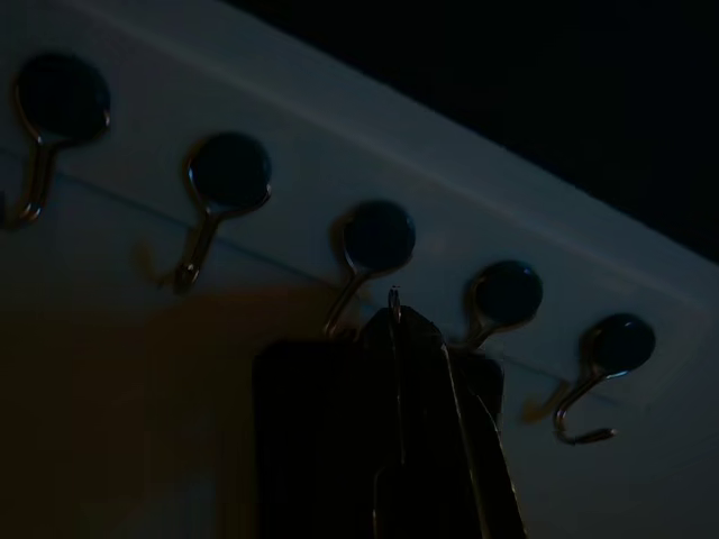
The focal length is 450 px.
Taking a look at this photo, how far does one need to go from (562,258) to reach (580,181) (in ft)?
0.076

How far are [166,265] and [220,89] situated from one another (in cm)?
4.6

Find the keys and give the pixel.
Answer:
(394, 303)

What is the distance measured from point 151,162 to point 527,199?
0.330 ft

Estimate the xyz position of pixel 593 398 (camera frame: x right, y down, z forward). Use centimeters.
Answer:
(7.2, 3.9, 14.6)

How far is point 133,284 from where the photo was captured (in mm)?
118

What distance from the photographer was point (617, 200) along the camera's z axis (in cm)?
13.7

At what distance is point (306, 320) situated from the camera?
4.89 inches

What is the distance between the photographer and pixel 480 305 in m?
0.131

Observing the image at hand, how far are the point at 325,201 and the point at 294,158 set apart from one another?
0.044ft

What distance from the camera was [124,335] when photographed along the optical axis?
12.0 cm

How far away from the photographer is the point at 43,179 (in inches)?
4.30

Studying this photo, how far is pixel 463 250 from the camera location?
0.129 m

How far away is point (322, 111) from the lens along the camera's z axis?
118mm

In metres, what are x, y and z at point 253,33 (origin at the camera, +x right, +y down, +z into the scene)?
(-0.027, -0.059, 0.111)

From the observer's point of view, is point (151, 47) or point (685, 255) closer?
point (151, 47)

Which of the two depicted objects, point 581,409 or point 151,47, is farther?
point 581,409
